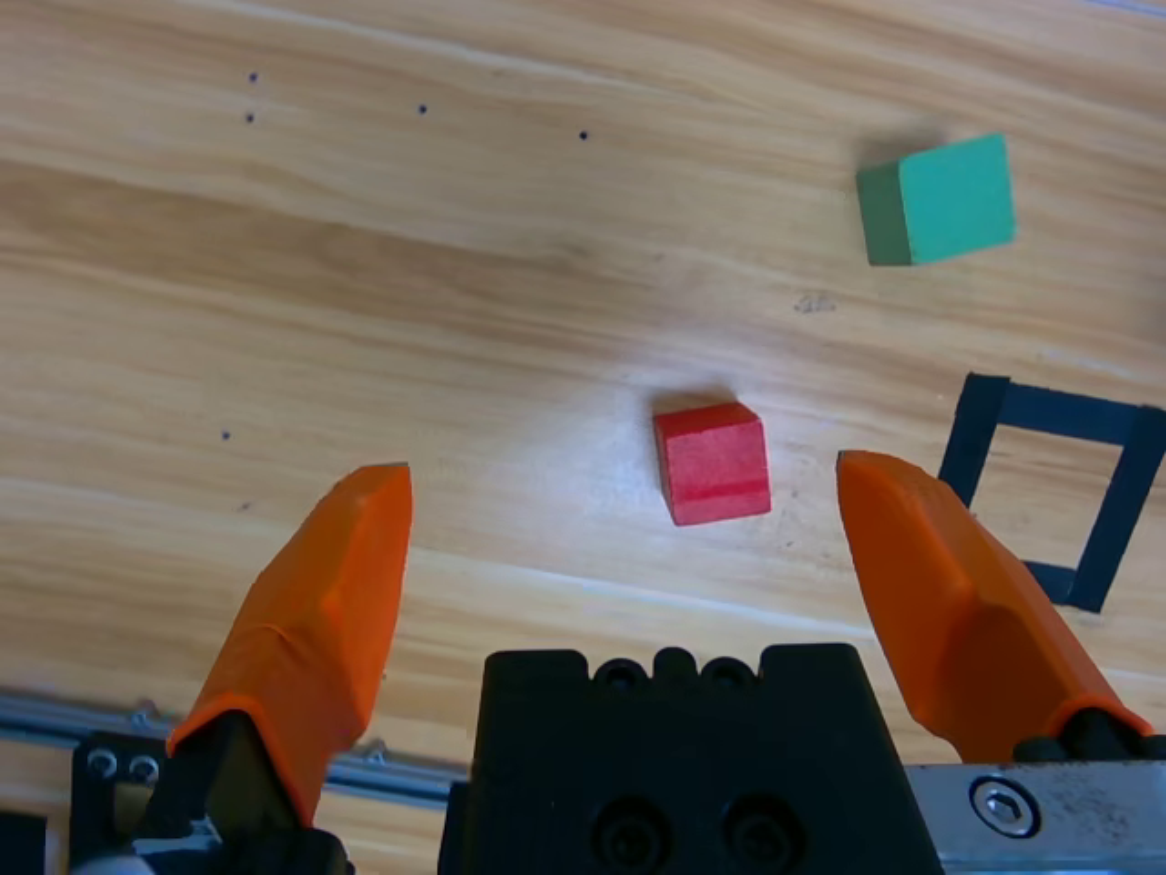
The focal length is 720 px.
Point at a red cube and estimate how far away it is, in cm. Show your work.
Pixel: (711, 462)
Edges: (659, 471), (767, 454)
Span in the image = sqrt((767 - 659)**2 + (471 - 454)**2) = 109 px
True span ~ 4.4 cm
Depth = focal length * true span / span in the image = 720 * 4.4 / 109 = 29.1 cm
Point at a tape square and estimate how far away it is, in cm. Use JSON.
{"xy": [1057, 489], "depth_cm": 33.5}
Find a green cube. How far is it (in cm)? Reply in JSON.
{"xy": [939, 199], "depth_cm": 26.5}
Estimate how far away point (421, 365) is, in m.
0.32
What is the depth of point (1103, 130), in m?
0.30
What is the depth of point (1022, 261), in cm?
31.0
